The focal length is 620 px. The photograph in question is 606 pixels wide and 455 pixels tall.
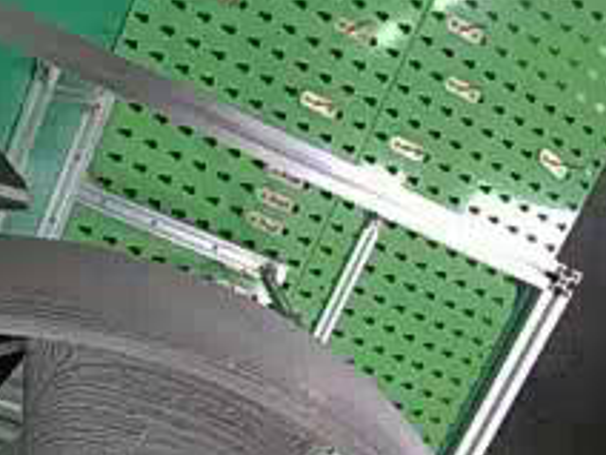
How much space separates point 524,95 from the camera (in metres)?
1.30

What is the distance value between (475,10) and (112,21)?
27.20 inches

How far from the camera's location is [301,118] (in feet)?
3.97

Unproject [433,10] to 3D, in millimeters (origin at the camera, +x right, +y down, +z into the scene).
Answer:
(248, -416, 1228)

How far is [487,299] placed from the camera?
1.36 metres

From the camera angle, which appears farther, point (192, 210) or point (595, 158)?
point (595, 158)

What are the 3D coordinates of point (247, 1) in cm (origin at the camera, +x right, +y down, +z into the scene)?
(-10.4, -41.4, 115.7)

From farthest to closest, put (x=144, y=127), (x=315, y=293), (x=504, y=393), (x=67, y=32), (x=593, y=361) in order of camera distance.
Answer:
(x=593, y=361) > (x=315, y=293) > (x=144, y=127) > (x=504, y=393) > (x=67, y=32)

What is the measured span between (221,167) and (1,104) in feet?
1.96

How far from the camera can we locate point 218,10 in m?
1.15

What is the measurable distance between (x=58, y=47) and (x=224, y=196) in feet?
2.87

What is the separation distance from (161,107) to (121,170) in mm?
856

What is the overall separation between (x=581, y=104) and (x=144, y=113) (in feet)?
2.92

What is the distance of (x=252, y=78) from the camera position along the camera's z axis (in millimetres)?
1180

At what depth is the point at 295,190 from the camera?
123.2 cm

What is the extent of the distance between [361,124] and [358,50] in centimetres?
14.0

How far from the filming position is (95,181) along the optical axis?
3.773 ft

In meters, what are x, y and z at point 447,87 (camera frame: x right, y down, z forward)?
(0.284, -0.276, 1.260)

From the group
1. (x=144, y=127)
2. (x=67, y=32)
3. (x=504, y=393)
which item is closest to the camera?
(x=67, y=32)

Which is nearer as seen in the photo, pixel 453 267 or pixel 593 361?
pixel 453 267

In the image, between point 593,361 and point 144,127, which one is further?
point 593,361

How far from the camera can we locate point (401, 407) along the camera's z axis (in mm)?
1361

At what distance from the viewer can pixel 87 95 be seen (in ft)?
3.28
